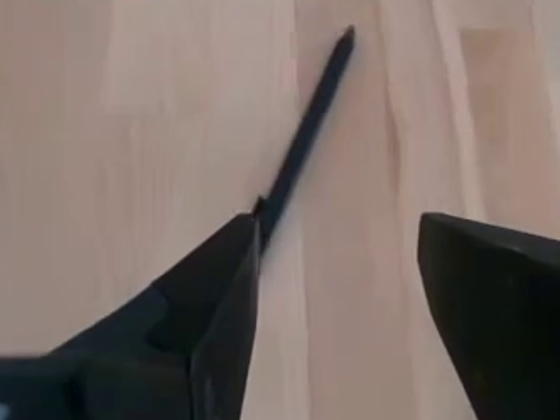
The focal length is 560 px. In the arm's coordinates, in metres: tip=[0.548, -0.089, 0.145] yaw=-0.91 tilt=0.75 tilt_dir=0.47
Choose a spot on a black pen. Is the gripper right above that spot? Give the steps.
Black pen: pixel (304, 132)
Where the gripper would land: (251, 305)
Offset right in the picture ≈ 0.024 m
Offset up in the picture ≈ 0.083 m
Picture right, in the arm's axes = (cos(yaw), sin(yaw)) = (cos(-0.91), sin(-0.91)) = (0.614, -0.790)
Picture up, in the arm's axes = (-sin(yaw), cos(yaw)) = (0.790, 0.614)
Move = offset right · picture right + offset up · picture up = 0.024 · (0.614, -0.790) + 0.083 · (0.790, 0.614) = (0.080, 0.032) m
New position = tip + move = (0.548, -0.089) + (0.080, 0.032) = (0.628, -0.057) m
Length of the move = √(0.080² + 0.032²) = 0.086 m
Lined up (within 0.02 m)? 0.086 ≥ 0.02, so no
